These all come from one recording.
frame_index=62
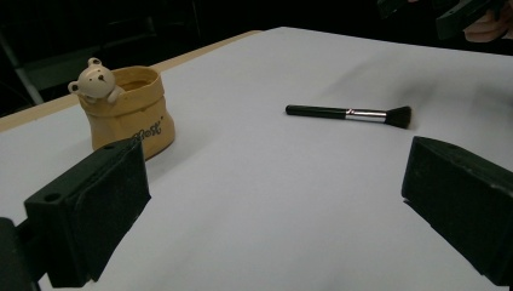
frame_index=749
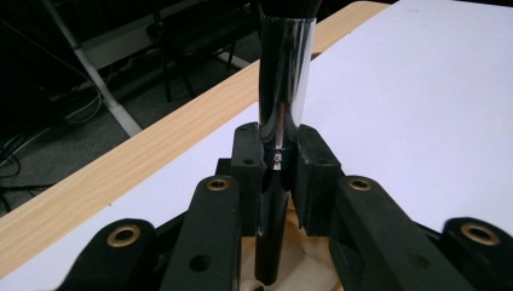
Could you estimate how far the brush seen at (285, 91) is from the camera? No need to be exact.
Maybe 3 inches.

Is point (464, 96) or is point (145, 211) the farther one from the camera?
That's point (464, 96).

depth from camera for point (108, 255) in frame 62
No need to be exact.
That's 3 inches.

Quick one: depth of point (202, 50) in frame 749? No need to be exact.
Roughly 41 inches from the viewpoint.

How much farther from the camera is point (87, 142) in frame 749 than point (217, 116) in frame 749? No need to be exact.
It's 39 inches deeper.

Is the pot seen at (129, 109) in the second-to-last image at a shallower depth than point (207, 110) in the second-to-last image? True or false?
True

